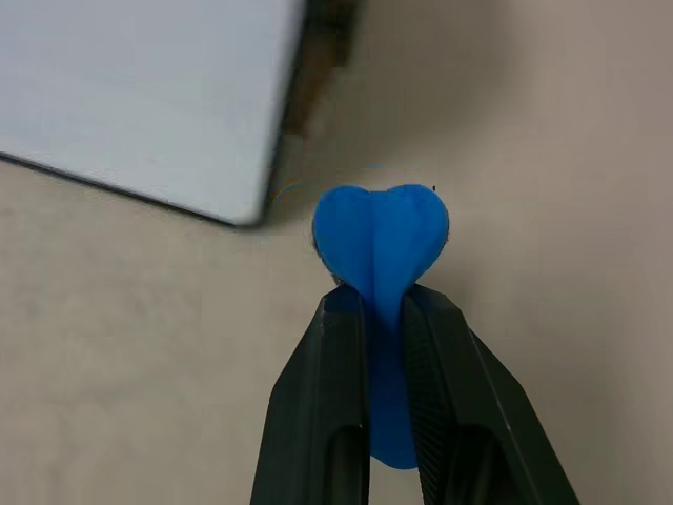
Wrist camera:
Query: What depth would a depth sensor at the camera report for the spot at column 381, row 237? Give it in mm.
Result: Around 97mm
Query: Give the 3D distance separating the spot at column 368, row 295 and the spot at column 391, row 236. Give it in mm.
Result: Around 15mm
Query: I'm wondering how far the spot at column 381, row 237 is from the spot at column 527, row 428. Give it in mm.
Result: Around 50mm
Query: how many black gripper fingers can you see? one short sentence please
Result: there are two black gripper fingers.
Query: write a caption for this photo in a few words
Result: blue object pinched in a black gripper
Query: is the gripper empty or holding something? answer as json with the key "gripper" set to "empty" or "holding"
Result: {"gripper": "holding"}
